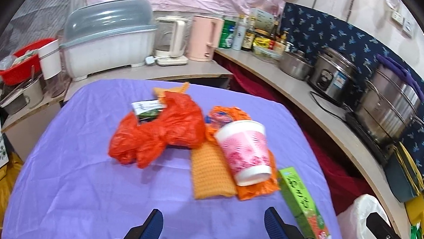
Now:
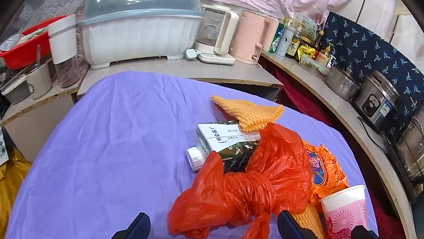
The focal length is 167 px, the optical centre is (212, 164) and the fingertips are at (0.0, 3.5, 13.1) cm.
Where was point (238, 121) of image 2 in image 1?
[158, 97]
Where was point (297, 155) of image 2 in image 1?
[182, 106]
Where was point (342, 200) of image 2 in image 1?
[227, 131]
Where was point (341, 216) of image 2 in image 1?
[228, 143]
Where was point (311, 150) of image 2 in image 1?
[222, 110]
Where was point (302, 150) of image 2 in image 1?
[188, 103]
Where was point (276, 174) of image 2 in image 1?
[168, 120]
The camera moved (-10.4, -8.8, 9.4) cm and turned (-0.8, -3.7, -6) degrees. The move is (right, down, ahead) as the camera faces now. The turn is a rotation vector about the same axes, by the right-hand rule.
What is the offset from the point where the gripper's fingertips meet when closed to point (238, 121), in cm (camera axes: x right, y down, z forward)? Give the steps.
In image 1: (158, 97)
Lens distortion: too large to triangulate
Estimated depth ~ 19.9 cm
Right of the camera ~ 3.2 cm
Down from the camera ~ -5.3 cm
From the fingertips = (right, down, depth) - fingertips = (3.2, -5.3, 19.9) - (0.0, 3.5, 13.1) = (3.2, -8.8, 6.8) cm
Between the fingers? no
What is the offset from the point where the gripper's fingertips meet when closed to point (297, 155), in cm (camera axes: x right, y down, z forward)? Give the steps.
In image 1: (182, 106)
Lens distortion: too large to triangulate
Estimated depth ~ 15.0 cm
Right of the camera ~ 8.3 cm
Down from the camera ~ -0.9 cm
From the fingertips = (right, down, depth) - fingertips = (8.3, -0.9, 15.0) - (0.0, 3.5, 13.1) = (8.3, -4.4, 1.9) cm
Between the fingers? no
